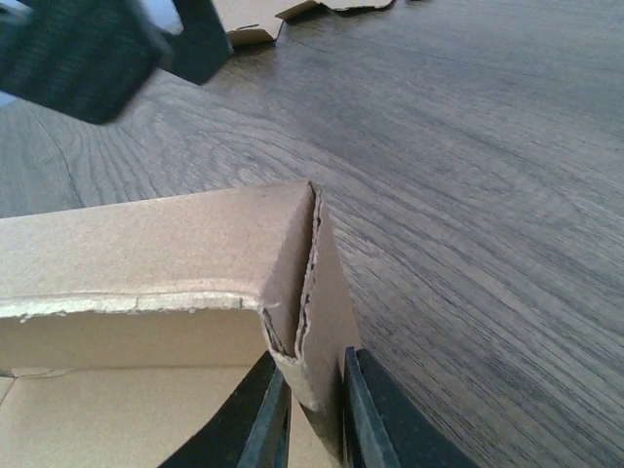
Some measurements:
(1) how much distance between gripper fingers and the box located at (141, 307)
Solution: 4.8 centimeters
